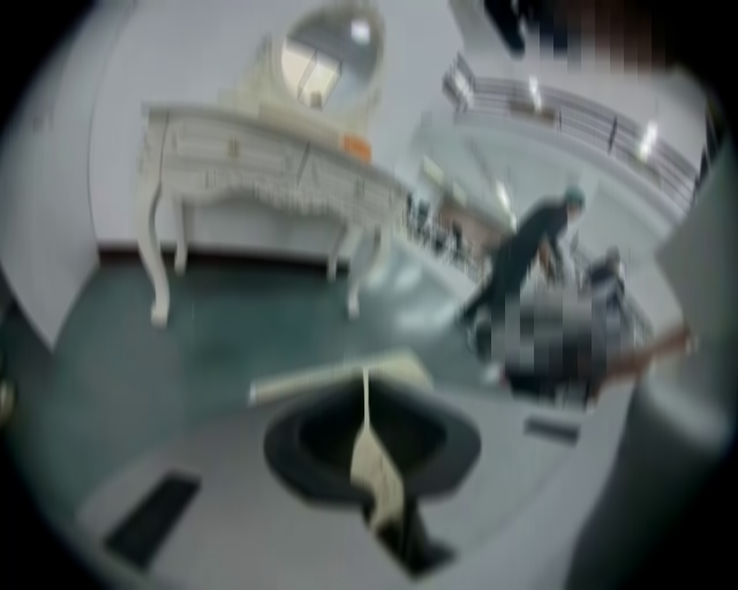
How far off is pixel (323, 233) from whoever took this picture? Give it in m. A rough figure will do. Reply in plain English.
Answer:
I'd estimate 1.11 m.
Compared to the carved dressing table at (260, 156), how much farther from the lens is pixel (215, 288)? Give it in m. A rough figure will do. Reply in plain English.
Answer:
0.37 m more distance.
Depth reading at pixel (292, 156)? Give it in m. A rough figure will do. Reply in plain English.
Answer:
0.41 m, roughly.
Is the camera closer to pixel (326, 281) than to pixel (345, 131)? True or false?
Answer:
False
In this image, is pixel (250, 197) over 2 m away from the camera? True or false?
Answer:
False
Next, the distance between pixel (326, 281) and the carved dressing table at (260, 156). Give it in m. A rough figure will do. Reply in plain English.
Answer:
About 0.93 m, straight-line.
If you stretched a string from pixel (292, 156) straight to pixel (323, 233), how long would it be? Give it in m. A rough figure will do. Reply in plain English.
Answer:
Just about 0.70 m.
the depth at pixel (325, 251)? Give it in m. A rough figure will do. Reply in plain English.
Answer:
1.21 m from the camera.
